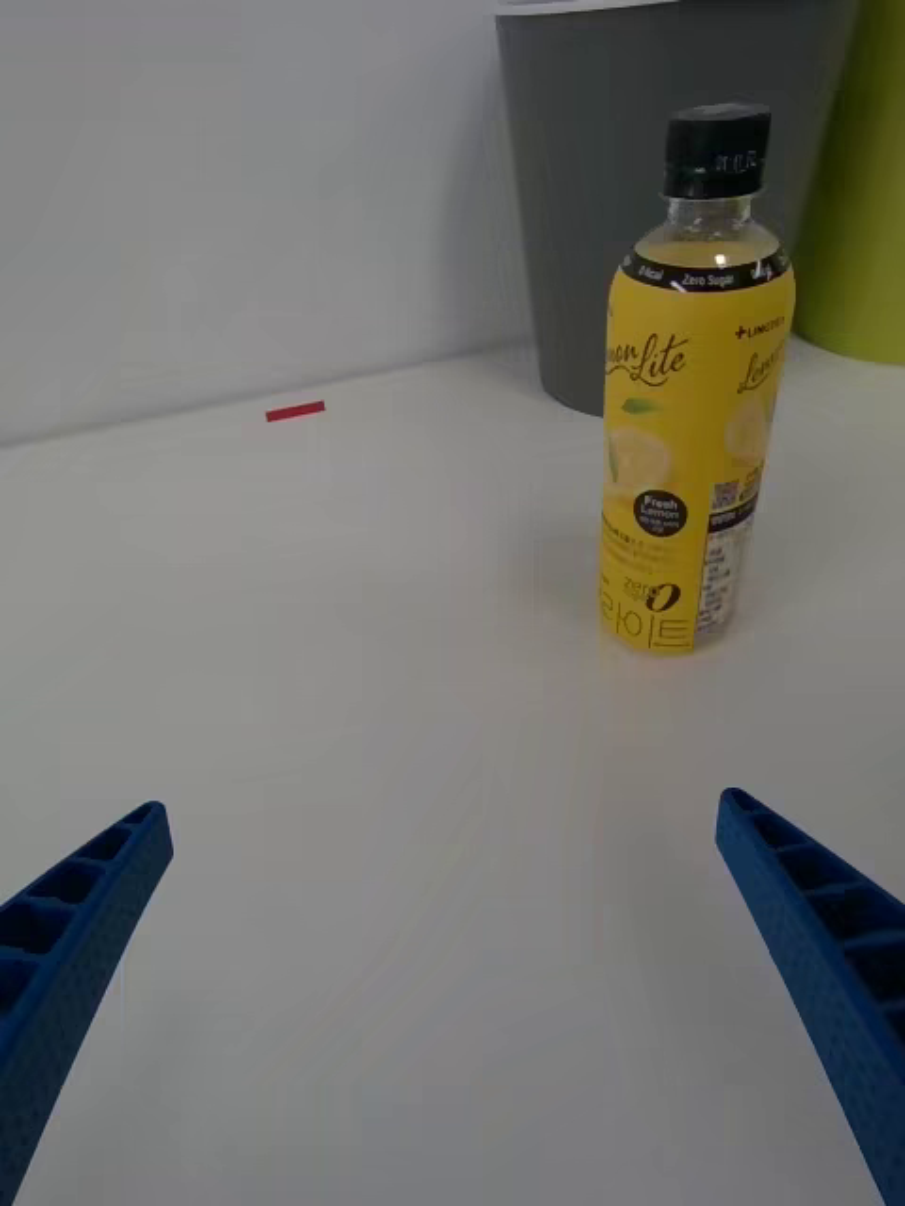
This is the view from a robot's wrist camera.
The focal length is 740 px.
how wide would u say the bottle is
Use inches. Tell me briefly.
About 2.4 in, judging by the image.
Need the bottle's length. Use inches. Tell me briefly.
Roughly 8.1 in at its longest.
